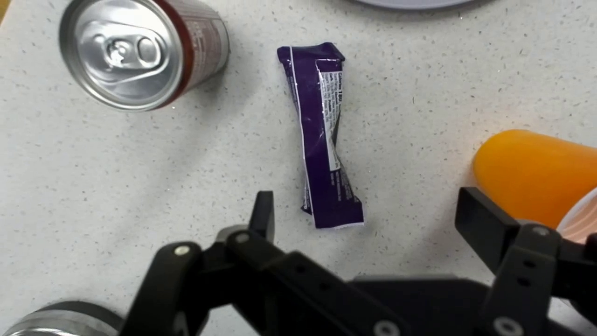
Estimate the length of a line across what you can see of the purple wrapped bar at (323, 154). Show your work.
Actual size ≈ 14.1 cm
Edges: (309, 46), (333, 227)
Size in the image = sqrt((333 - 309)^2 + (227 - 46)^2) = 183 px
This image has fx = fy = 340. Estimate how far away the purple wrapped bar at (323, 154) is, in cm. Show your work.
Depth = focal length * actual size / size in the image = 340 * 14.1 / 183 = 26.2 cm
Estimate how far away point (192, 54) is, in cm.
16.0
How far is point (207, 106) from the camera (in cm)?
26.4
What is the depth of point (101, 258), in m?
0.318
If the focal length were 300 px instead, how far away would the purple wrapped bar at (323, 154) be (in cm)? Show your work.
Depth = focal length * actual size / size in the image = 300 * 14.1 / 183 = 23.1 cm
